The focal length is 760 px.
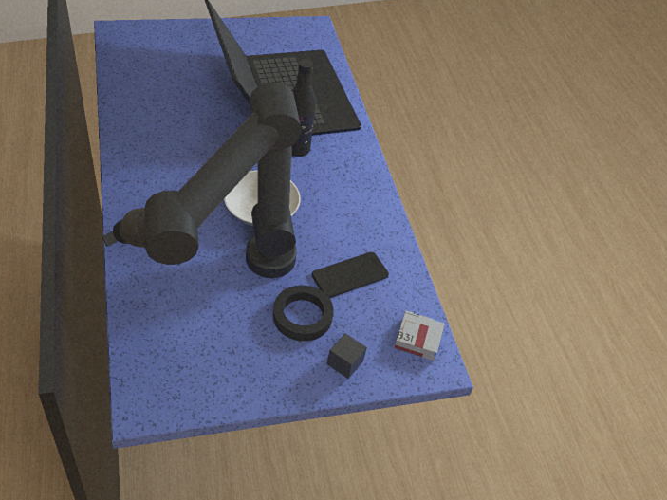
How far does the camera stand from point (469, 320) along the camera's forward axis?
2.654 metres

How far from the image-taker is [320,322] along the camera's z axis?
1.388m

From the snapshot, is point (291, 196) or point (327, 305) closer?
point (327, 305)

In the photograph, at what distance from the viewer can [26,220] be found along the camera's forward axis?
2.721 metres

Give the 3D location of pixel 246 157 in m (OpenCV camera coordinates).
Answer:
(-0.134, -0.141, 1.165)

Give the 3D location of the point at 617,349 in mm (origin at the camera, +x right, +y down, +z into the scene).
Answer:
(995, 349, 2643)

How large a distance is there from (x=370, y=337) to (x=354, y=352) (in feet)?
0.299

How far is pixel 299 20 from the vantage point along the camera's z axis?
2076 millimetres

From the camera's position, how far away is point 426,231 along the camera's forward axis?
2912 millimetres

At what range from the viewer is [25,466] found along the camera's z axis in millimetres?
2134

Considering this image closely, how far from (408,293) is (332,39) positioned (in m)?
0.863

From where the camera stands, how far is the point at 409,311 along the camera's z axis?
1425mm

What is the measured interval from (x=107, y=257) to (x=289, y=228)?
363 millimetres

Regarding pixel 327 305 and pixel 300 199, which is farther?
pixel 300 199

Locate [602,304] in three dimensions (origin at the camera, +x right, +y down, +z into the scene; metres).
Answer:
(0.988, 0.199, 2.773)

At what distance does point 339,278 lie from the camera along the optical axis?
1482mm

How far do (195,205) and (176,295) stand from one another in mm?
353

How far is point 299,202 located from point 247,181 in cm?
13.0

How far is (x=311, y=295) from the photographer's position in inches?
56.34

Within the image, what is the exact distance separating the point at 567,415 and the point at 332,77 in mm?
1346
